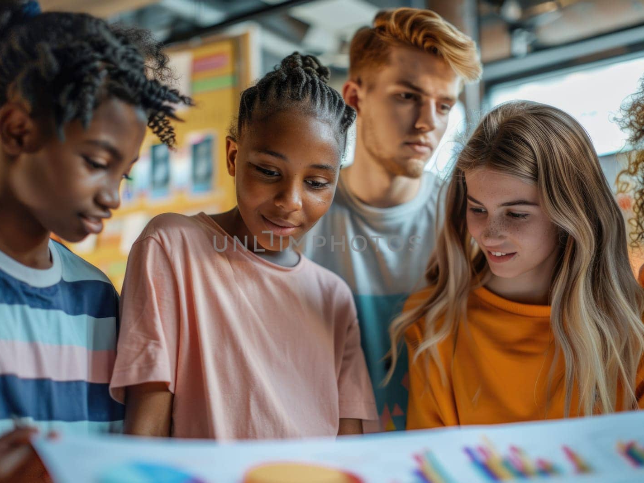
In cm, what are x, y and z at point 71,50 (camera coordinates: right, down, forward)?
(-28, -21, 72)

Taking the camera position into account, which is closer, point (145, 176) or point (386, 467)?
point (386, 467)

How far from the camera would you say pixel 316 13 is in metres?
2.66

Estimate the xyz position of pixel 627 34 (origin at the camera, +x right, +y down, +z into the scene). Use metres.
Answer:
(1.16, -0.78, 2.50)

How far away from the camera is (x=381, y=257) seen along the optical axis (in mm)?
1221

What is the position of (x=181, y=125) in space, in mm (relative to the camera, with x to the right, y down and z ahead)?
(-282, -232, 1314)

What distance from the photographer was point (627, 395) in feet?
3.26

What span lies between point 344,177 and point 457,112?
0.88ft

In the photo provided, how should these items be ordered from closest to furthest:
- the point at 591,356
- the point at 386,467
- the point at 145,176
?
1. the point at 386,467
2. the point at 591,356
3. the point at 145,176

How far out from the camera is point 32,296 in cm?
75

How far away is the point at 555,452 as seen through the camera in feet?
2.39

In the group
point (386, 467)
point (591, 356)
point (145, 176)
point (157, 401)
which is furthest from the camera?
point (145, 176)

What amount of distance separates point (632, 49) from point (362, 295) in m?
2.03

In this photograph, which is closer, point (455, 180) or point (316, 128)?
point (316, 128)

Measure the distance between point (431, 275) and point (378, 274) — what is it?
0.32 ft

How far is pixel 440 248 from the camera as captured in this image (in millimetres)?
1174

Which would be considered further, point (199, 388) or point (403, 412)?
point (403, 412)

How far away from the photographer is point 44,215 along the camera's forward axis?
2.39ft

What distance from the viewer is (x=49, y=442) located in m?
0.61

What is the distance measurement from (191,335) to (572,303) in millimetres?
588

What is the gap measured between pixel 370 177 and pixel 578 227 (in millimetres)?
413

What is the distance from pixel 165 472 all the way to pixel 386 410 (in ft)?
1.92

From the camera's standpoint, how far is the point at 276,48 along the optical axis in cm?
274
